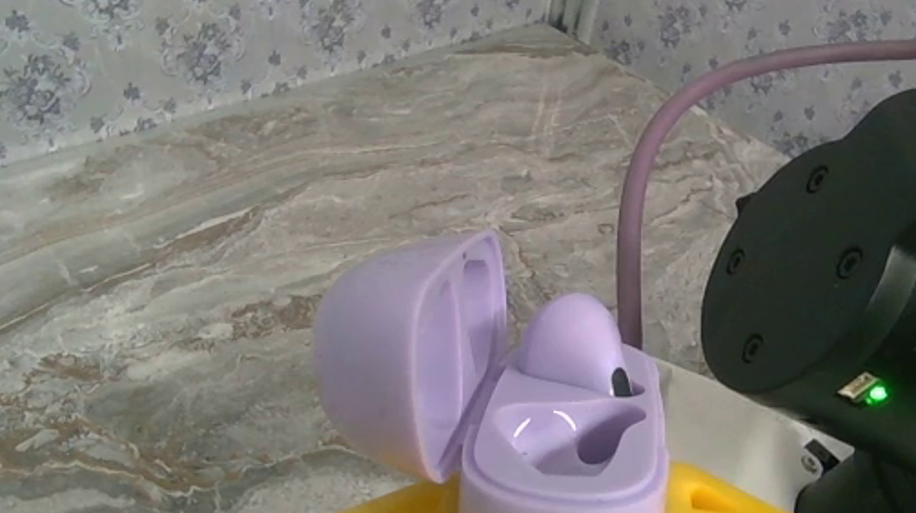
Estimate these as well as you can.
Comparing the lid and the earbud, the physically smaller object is the earbud.
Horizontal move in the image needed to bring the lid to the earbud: right.
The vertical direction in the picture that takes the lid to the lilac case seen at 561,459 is down.
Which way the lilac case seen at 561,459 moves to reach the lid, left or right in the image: left.
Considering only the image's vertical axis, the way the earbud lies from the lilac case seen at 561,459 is up.
